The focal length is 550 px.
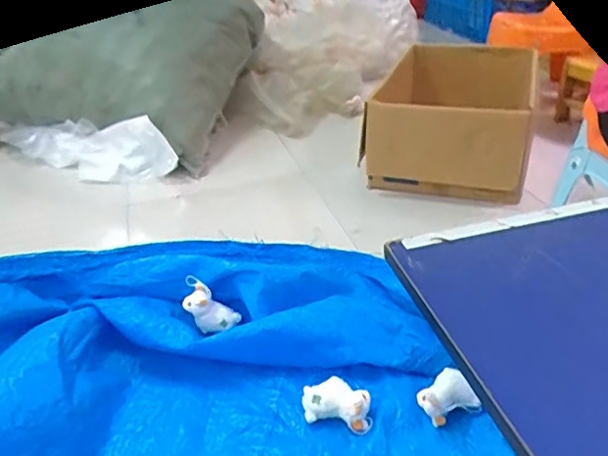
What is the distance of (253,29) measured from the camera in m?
2.676

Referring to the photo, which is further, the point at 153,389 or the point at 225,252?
the point at 225,252

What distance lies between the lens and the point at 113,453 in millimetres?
942

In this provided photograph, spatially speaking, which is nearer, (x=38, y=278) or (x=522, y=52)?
(x=38, y=278)

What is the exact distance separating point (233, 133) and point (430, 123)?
90.3cm

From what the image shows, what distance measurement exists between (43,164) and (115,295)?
2.716ft

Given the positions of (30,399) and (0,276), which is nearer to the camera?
(30,399)

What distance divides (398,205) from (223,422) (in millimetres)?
865

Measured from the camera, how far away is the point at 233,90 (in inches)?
97.47

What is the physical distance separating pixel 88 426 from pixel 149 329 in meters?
0.203

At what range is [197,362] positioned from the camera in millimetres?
1069

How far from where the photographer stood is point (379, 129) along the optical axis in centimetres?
168.7

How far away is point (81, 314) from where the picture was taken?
3.482 ft

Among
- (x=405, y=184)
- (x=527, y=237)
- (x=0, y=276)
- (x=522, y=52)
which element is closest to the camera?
(x=527, y=237)

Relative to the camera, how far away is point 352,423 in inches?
38.40

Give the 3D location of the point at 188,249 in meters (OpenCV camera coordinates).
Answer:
(-0.254, 0.046, 1.207)

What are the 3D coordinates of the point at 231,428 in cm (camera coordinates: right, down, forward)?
(-13.2, 36.5, 99.9)

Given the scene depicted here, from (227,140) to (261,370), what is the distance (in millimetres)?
1328

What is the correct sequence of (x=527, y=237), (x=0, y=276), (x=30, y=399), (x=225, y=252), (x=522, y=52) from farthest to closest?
(x=522, y=52) → (x=225, y=252) → (x=0, y=276) → (x=30, y=399) → (x=527, y=237)

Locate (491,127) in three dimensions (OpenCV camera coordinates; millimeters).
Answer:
(550, -294, 1606)

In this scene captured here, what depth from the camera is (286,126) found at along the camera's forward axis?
2.246 meters

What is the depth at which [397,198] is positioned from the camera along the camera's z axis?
163.6 cm

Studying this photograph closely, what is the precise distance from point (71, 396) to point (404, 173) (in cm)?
116.1
